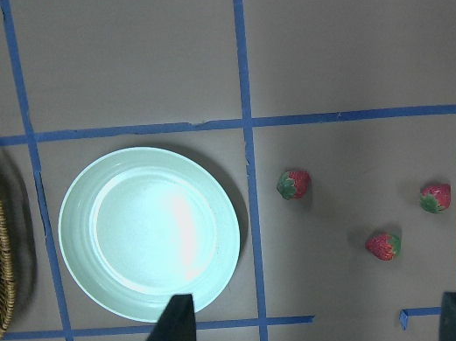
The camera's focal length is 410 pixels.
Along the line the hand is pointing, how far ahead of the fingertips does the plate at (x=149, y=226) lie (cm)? Only counting the approach direction, the plate at (x=149, y=226) is forward of the fingertip plane by 29.9 centimeters.
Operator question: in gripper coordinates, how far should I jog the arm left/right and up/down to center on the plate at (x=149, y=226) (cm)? The sideways and vertical offset from the gripper's axis to the plate at (x=149, y=226) is 17.5 centimeters left and 4.9 centimeters down.
